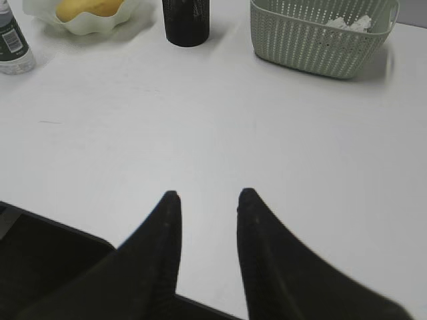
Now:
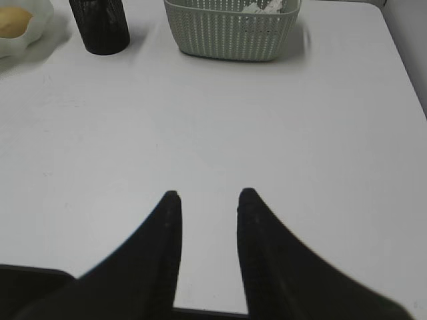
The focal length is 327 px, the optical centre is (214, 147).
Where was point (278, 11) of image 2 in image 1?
[365, 29]
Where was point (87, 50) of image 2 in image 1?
[167, 39]
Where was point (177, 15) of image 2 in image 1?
[261, 18]
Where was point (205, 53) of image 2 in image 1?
[279, 60]
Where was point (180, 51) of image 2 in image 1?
[255, 54]
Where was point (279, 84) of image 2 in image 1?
[351, 105]
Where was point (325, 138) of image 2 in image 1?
[391, 171]
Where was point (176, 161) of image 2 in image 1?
[230, 161]
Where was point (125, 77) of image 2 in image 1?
[197, 71]
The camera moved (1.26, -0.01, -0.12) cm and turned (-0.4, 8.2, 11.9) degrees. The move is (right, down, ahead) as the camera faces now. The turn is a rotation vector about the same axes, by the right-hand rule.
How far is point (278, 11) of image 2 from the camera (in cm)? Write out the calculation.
Same point in image 1: (365, 29)
Lens distortion: small
Without the rotation = (365, 29) rotated by (0.4, -8.2, -11.9) degrees = (286, 9)
Disparity in x = 286 - 278 = 8 px, too small to triangulate
Depth ≈ 56.2 cm
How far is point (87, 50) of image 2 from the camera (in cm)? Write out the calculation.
Same point in image 1: (167, 39)
Lens distortion: small
Without the rotation = (167, 39) rotated by (0.4, -8.2, -11.9) degrees = (95, 50)
Disparity in x = 95 - 87 = 8 px, too small to triangulate
Depth ≈ 54.3 cm
